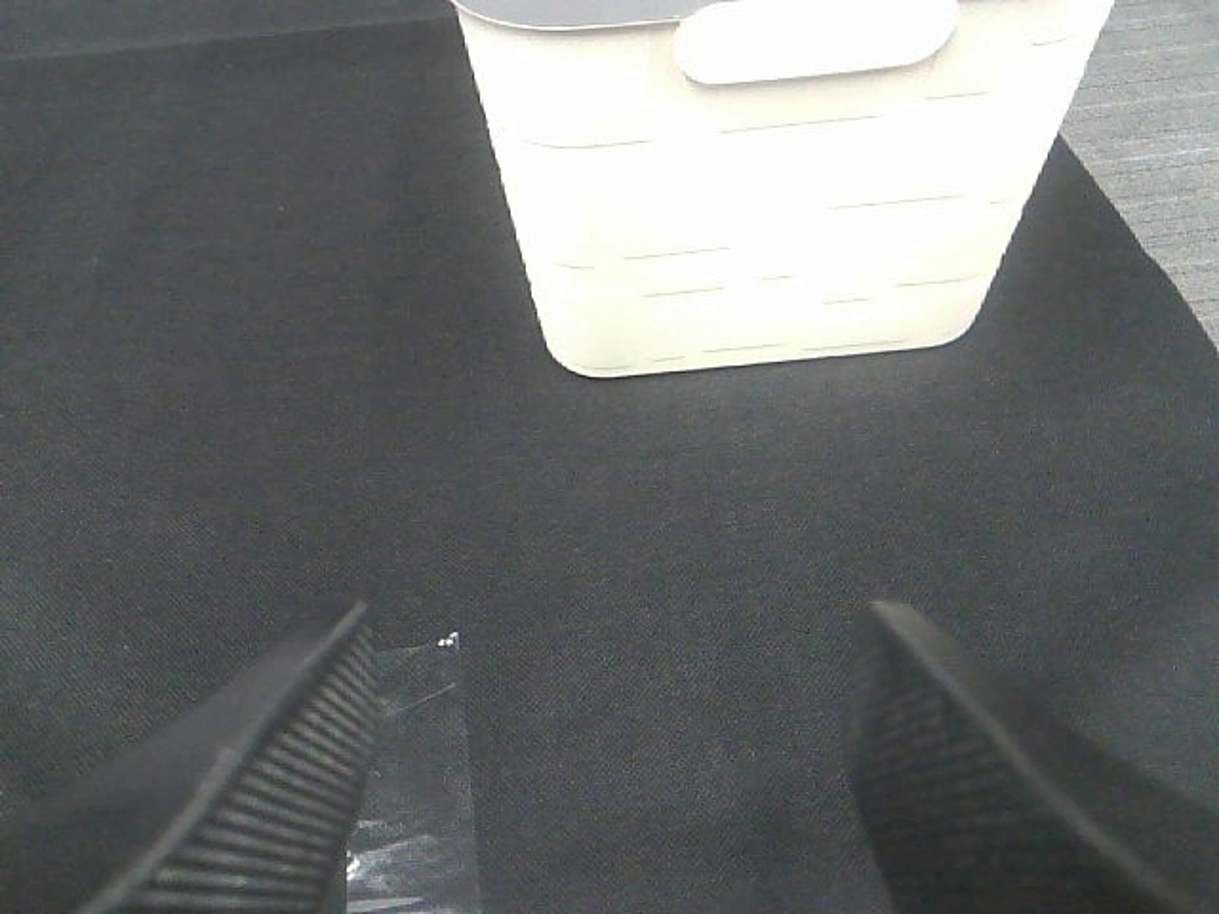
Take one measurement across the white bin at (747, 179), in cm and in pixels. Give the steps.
Physical span: about 20.9 cm
Opposite edges: (505, 188), (1031, 188)
Span in the image = 1031 - 505 = 526 px
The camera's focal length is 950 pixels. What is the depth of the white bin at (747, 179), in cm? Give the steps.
Depth = focal length * physical span / span in the image = 950 * 20.9 / 526 = 37.7 cm
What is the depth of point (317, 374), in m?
0.475
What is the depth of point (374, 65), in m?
0.643
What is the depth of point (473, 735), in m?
0.358
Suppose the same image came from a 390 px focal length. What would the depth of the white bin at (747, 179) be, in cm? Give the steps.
Depth = focal length * physical span / span in the image = 390 * 20.9 / 526 = 15.5 cm
